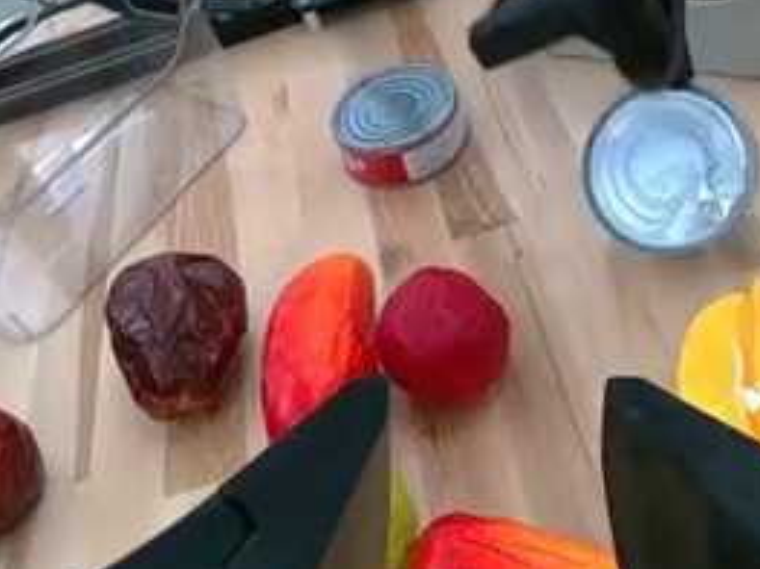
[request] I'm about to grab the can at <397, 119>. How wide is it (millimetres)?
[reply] 76 millimetres
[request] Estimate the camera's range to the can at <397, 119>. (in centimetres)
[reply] 58.1 centimetres
